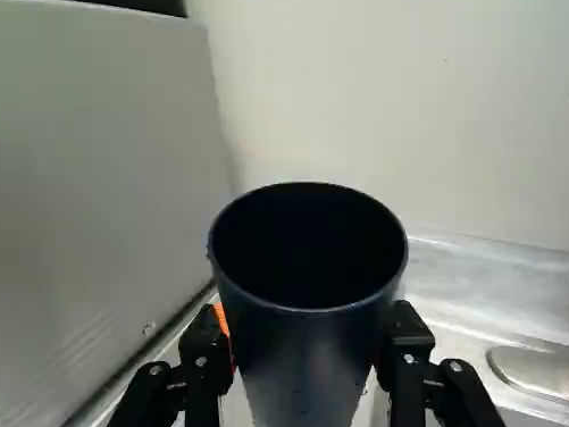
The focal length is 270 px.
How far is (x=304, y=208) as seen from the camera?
0.423 ft

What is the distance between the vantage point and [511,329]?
12.20 inches

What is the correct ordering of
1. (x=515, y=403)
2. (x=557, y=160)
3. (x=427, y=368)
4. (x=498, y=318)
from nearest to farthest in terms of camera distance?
(x=427, y=368) → (x=515, y=403) → (x=557, y=160) → (x=498, y=318)

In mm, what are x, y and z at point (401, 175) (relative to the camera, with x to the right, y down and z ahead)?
(150, -48, 345)

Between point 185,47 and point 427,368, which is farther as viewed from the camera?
point 185,47

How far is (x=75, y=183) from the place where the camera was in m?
0.21

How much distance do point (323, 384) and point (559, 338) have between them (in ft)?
1.29

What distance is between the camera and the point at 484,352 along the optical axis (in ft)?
0.93

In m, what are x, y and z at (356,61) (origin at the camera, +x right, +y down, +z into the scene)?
(0.082, -0.171, 0.321)

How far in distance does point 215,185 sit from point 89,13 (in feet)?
0.62

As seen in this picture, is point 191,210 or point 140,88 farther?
point 191,210

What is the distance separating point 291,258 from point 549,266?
1.120ft

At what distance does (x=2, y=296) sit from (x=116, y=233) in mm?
84

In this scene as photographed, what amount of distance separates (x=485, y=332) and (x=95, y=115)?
0.46 meters

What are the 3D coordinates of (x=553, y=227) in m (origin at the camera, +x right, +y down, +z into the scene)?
(0.313, 0.016, 0.292)

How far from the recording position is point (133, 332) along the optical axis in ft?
0.91

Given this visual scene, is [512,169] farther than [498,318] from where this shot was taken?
No

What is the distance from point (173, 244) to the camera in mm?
307

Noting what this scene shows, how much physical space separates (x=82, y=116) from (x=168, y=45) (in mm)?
108

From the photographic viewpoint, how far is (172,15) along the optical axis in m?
0.28

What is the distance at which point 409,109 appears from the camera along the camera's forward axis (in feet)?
1.03

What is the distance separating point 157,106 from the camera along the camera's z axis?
26.6cm

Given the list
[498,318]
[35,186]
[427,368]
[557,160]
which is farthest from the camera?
[498,318]
